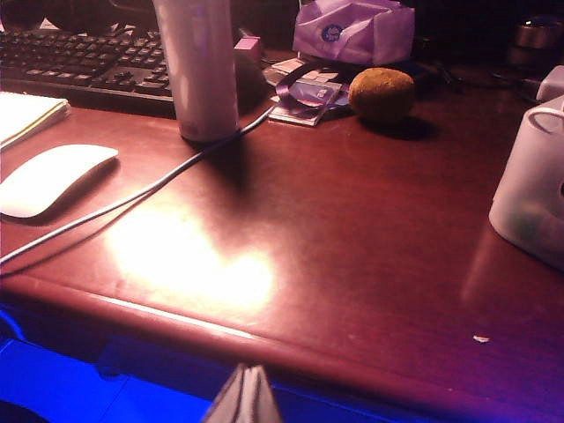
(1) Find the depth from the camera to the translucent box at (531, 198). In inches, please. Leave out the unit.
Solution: 10.2
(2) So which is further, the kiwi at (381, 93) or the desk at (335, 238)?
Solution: kiwi
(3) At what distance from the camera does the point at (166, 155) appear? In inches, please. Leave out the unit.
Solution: 15.5
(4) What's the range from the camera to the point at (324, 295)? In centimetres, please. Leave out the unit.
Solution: 24.9
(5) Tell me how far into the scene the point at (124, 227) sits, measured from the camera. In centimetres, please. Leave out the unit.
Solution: 30.5
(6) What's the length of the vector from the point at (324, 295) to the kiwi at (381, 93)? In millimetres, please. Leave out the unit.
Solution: 254
